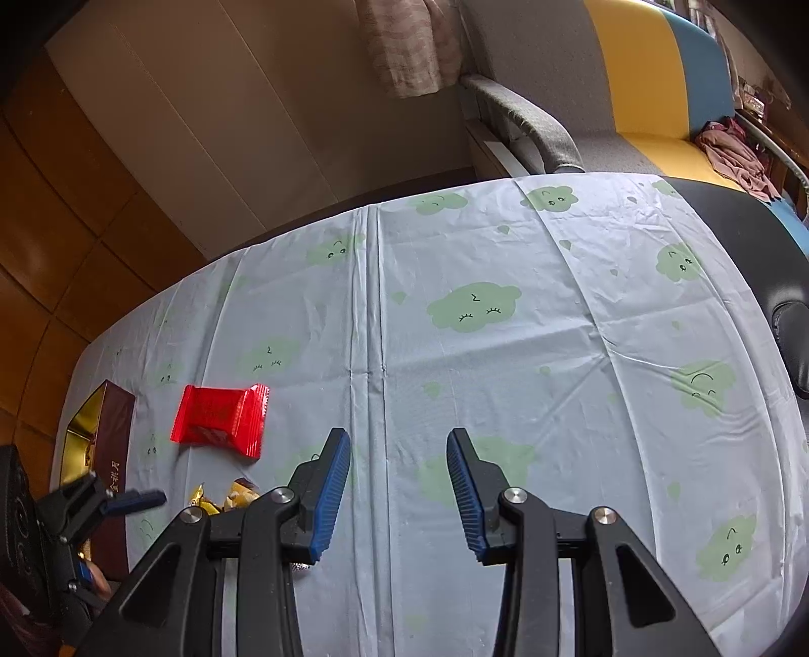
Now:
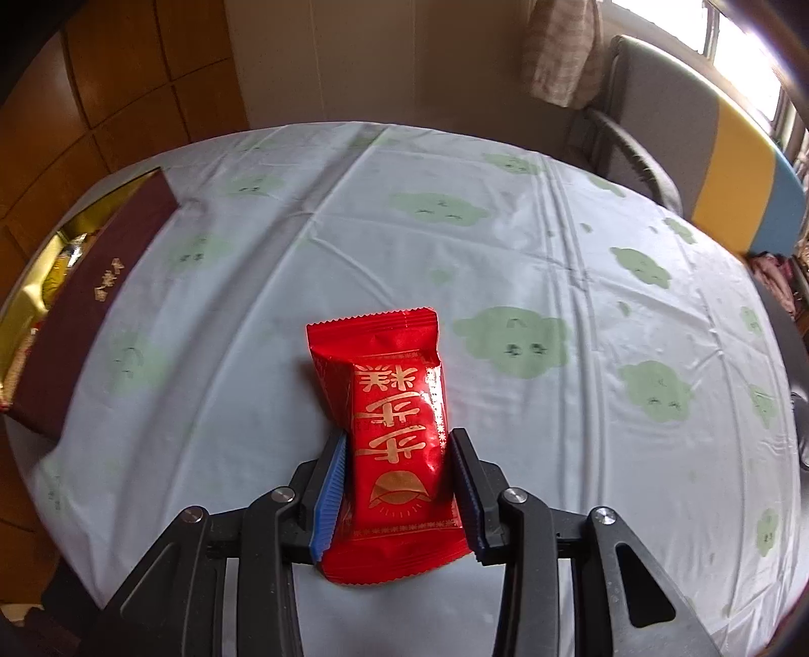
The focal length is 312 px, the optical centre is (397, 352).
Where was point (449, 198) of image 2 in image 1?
[274, 341]
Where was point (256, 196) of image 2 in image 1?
[170, 385]
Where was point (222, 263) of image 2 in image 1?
[166, 453]
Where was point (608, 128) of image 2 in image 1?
[481, 91]
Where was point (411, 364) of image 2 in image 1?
hidden
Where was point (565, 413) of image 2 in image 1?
[354, 527]
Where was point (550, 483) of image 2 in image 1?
[347, 579]
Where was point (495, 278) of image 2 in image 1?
[301, 420]
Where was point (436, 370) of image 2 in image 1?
hidden
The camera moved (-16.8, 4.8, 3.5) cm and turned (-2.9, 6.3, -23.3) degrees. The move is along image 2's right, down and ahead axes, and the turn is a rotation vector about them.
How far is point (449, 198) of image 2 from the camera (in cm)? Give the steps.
Match in image 1: (274, 341)
Lens distortion: too large to triangulate
Depth by eye: about 22.3 cm
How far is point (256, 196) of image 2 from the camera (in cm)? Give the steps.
Match in image 1: (170, 385)
Lens distortion: too large to triangulate
Depth by eye: about 23.3 cm
